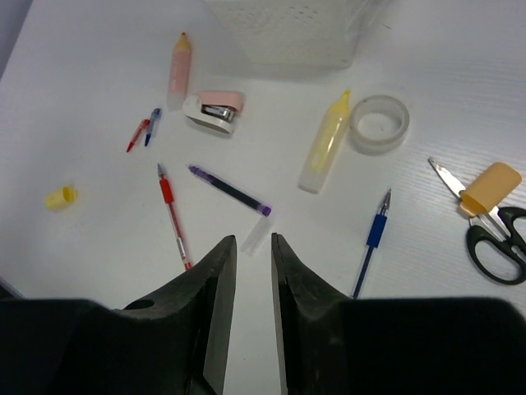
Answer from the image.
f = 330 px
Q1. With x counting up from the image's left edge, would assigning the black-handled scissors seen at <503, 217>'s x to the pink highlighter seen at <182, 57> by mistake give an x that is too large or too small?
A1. Too large.

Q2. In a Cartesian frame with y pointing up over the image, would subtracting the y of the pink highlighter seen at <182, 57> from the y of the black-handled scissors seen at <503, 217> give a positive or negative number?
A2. Negative.

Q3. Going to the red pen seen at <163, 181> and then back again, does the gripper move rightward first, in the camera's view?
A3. No.

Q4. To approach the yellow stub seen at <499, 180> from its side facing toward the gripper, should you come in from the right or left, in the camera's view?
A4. Left.

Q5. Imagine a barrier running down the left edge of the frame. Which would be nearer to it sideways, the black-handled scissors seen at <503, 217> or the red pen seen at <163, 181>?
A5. The red pen.

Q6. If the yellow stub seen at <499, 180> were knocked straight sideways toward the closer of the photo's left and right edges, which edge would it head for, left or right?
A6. Right.

